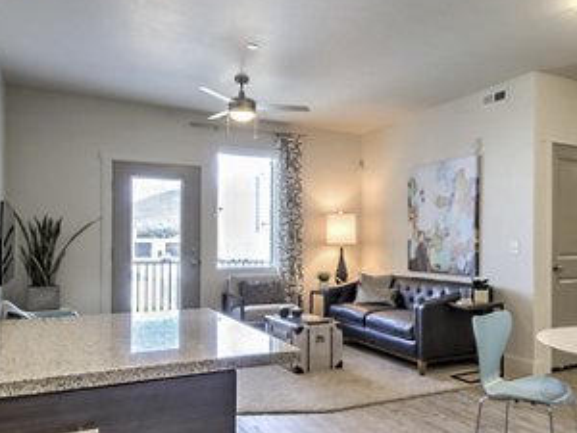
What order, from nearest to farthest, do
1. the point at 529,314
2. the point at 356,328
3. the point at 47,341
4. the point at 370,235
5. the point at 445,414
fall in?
1. the point at 47,341
2. the point at 445,414
3. the point at 529,314
4. the point at 356,328
5. the point at 370,235

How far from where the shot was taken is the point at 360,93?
19.0ft

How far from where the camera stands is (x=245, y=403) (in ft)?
13.5

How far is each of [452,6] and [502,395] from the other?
2.47 m

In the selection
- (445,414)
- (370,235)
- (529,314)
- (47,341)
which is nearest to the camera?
(47,341)

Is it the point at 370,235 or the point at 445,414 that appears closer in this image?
the point at 445,414

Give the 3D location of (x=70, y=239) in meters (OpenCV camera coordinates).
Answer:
(-2.31, 0.26, 6.49)

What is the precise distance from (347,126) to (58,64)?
11.4 ft

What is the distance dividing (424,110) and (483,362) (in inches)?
164

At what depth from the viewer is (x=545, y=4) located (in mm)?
3361

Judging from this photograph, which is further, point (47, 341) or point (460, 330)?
point (460, 330)

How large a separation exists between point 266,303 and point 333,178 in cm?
203

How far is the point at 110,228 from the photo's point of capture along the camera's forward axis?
6.64 m

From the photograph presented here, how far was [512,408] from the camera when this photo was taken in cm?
372

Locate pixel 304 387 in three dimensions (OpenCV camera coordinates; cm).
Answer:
(16, 141, 449)

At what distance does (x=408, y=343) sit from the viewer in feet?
16.6

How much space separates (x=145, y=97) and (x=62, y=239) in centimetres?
180

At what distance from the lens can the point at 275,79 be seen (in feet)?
17.8

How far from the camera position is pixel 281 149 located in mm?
7316

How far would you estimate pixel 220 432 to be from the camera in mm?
1353

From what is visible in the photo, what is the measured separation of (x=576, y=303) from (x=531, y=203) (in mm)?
1114

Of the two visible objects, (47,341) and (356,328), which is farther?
(356,328)

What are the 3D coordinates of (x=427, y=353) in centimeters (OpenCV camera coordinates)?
(130, 127, 487)
